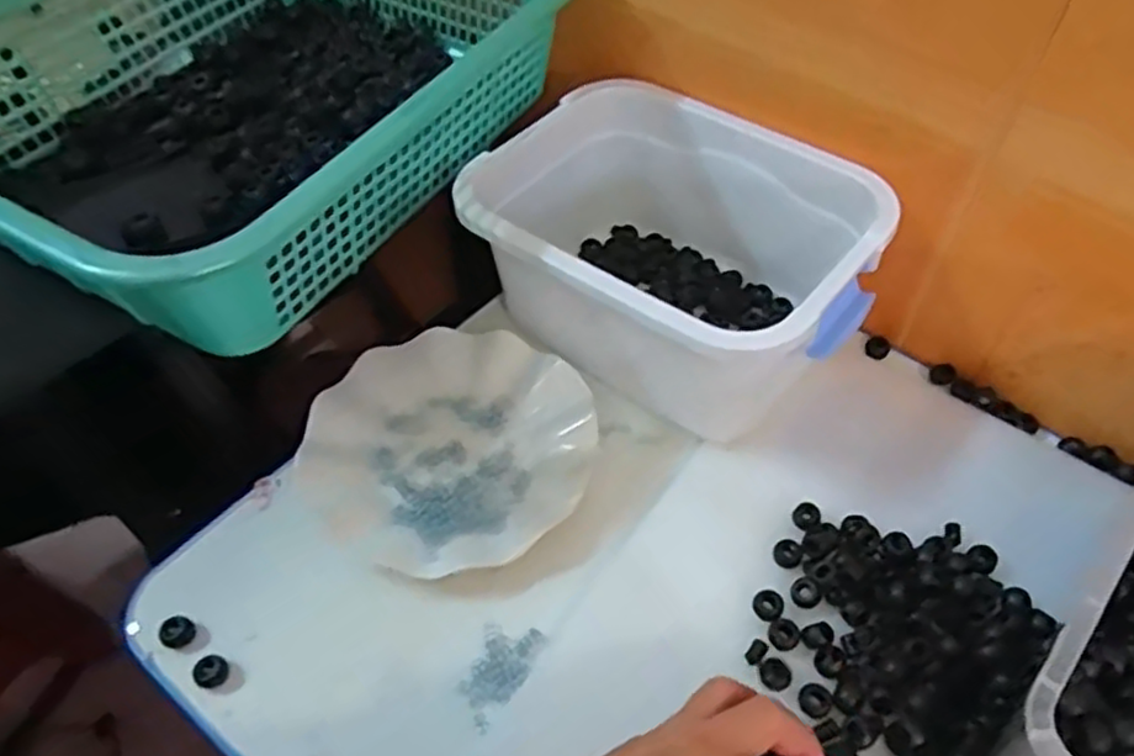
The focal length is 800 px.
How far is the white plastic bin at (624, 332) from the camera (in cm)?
54.9
